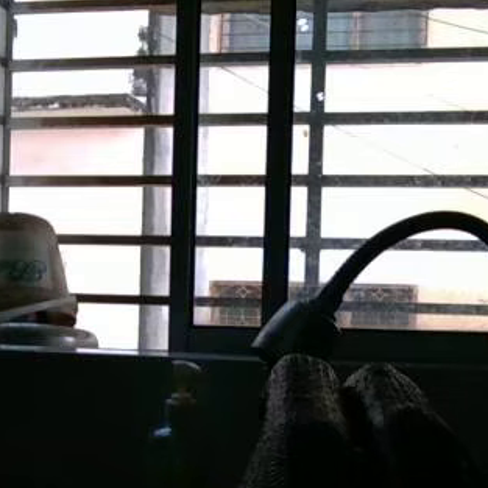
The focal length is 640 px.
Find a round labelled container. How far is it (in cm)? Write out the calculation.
Location: (8, 259)
Edge pixels: (9, 214), (15, 319)
Apparent size = √((15 - 9)² + (319 - 214)²) = 105 px
Real size ≈ 15.3 cm
Depth = focal length · real size / apparent size = 640 · 15.3 / 105 = 93.3 cm
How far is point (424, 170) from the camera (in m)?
0.81
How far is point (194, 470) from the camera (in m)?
0.57
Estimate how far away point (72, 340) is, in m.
0.84
